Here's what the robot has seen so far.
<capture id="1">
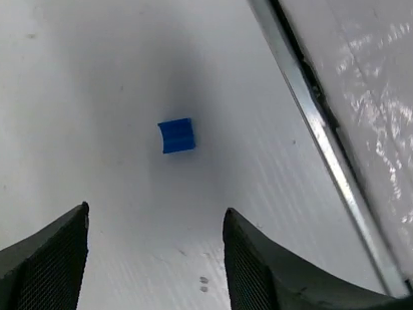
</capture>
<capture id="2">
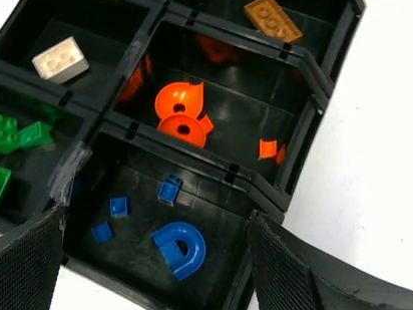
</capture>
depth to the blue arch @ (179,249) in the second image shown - 35.7 cm.
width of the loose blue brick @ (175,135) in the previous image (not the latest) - 1.6 cm.
